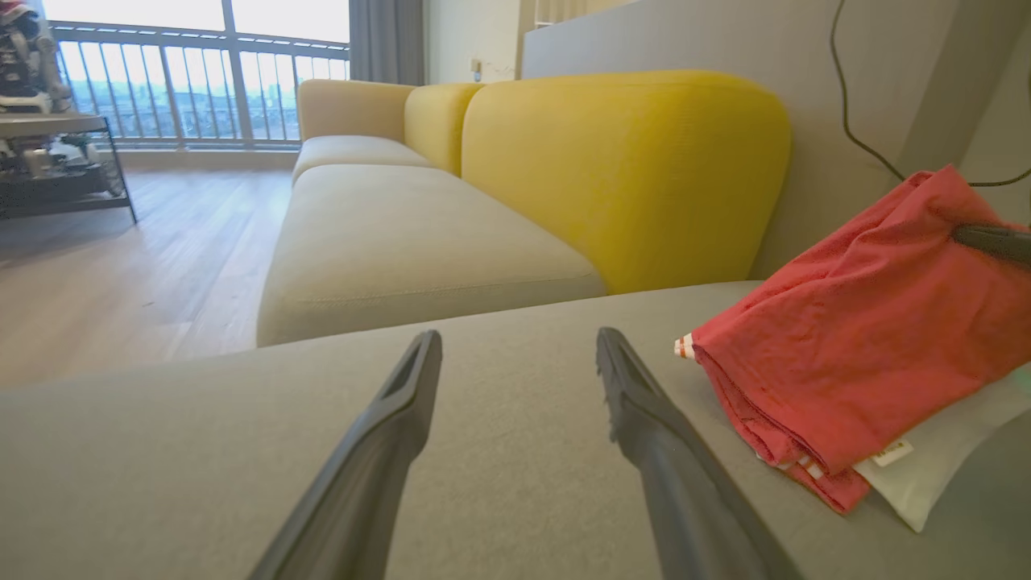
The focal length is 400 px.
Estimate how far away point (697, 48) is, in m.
0.884
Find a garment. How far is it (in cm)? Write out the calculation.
Position in the image: (870, 323)
Endpoints: (818, 242), (938, 411)
Span in pixels = √((938 - 818)² + (411 - 242)²) = 207 px
Physical span ≈ 13.1 cm
Depth = focal length · physical span / span in pixels = 400 · 13.1 / 207 = 25.3 cm
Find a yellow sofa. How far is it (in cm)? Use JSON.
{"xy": [629, 162], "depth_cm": 70.4}
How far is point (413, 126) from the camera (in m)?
2.278
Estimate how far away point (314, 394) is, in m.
0.298
